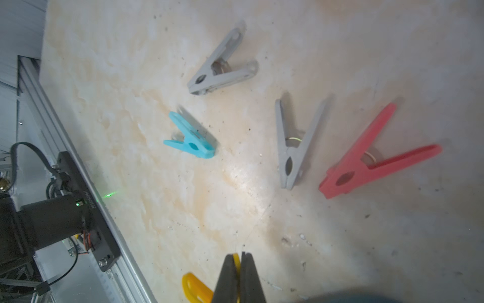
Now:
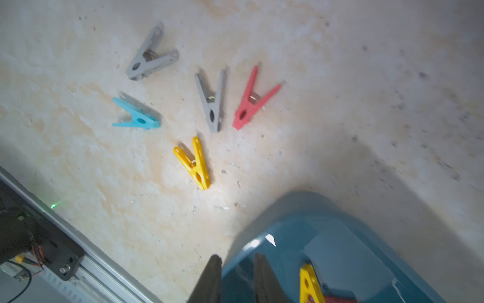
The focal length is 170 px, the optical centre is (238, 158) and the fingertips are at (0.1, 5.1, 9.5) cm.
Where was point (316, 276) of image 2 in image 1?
out of view
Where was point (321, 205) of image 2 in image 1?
out of view
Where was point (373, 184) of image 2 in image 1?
out of view
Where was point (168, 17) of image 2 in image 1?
[254, 15]
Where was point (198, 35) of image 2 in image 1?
[294, 43]
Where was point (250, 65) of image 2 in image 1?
[376, 100]
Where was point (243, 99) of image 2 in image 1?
[352, 155]
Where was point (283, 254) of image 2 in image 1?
out of view
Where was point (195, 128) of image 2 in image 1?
[259, 171]
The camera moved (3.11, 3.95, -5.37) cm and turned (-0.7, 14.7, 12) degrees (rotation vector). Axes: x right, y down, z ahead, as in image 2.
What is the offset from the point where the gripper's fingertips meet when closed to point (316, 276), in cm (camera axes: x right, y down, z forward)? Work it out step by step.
Match in image 1: out of view, so can't triangulate
Depth by eye ~ 18.7 cm
Right of the camera ~ 8.6 cm
Down from the camera ~ 12.1 cm
Offset = (right, down, depth) - fingertips = (8.6, 12.1, 18.7) - (0.1, 5.1, 9.5) = (8.5, 7.0, 9.2) cm
Would the fingertips close on that exact spot? no
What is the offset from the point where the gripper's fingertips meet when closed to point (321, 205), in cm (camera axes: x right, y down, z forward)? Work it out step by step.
Match in image 1: out of view, so can't triangulate
Depth by eye ~ 17.3 cm
Right of the camera ~ 8.4 cm
Down from the camera ~ 4.4 cm
Offset = (right, down, depth) - fingertips = (8.4, 4.4, 17.3) - (0.1, 5.1, 9.5) = (8.3, -0.7, 7.8) cm
Would the fingertips close on that exact spot? no
